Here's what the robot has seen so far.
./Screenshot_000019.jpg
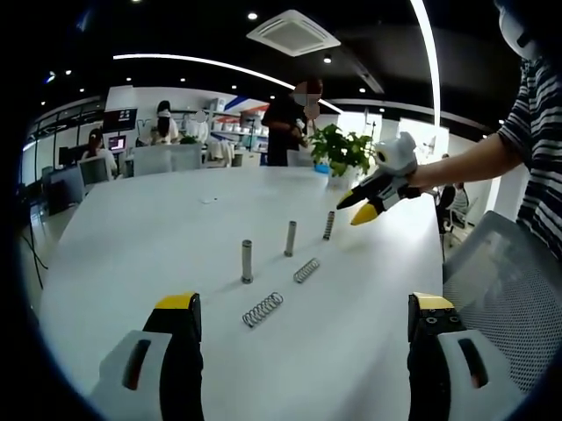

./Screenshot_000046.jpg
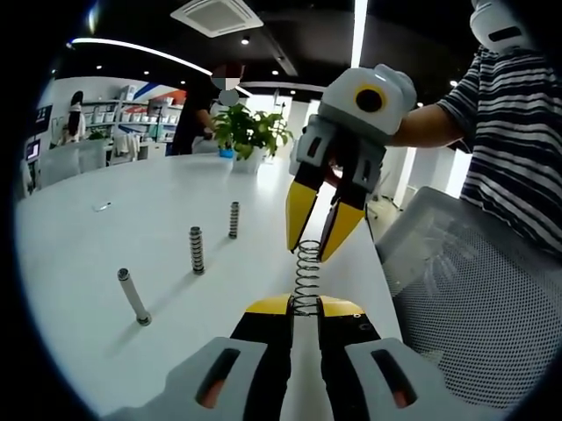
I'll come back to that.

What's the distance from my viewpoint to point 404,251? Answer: 30.0 cm.
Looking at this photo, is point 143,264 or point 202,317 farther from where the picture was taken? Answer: Point 143,264.
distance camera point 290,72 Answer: 342.4 cm.
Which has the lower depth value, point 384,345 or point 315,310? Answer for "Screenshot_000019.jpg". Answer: Point 384,345.
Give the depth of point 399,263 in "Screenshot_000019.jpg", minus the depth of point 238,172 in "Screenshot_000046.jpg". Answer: -49.2 cm.
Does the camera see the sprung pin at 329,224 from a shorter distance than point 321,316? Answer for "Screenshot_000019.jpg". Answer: No.
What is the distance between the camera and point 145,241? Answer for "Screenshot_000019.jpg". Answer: 24.4 cm.
